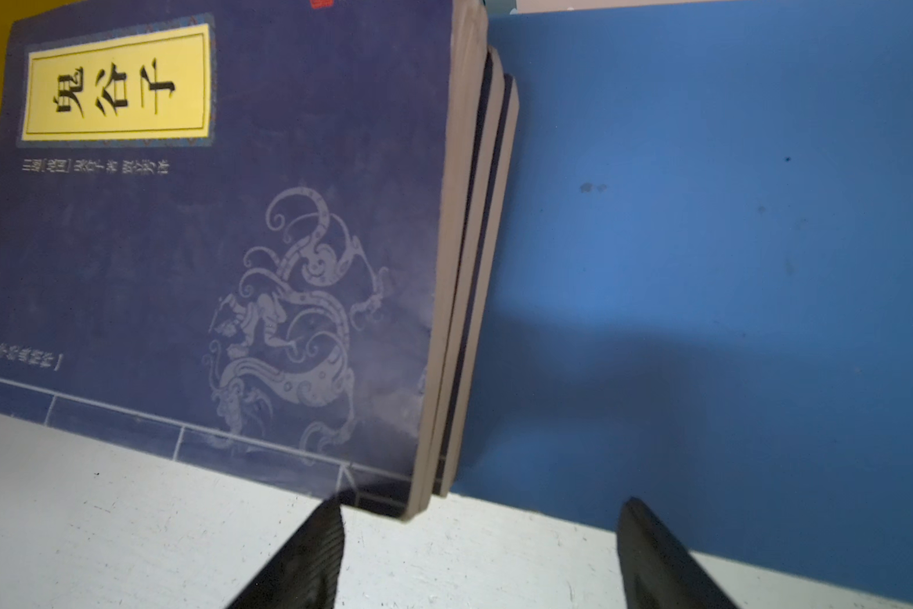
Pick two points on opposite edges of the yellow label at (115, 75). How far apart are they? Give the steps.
Actual size ≈ 3.1 cm
Opposite edges: (114, 38), (117, 139)
Apparent size = √((117 − 114)² + (139 − 38)²) = 101 px
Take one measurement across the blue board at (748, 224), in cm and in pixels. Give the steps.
Actual size ≈ 19.6 cm
Opposite edges: (748, 1), (748, 561)
Apparent size = 561 − 1 = 560 px
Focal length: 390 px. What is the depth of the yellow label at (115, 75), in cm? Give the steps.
Distance from the camera = focal length × actual size ÷ apparent size = 390 × 3.1 ÷ 101 = 12.0 cm
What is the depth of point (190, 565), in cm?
26.9
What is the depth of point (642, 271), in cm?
13.4
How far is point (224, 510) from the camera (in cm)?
27.8
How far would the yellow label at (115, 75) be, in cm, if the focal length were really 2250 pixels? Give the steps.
Distance from the camera = focal length × actual size ÷ apparent size = 2250 × 3.1 ÷ 101 = 69.1 cm
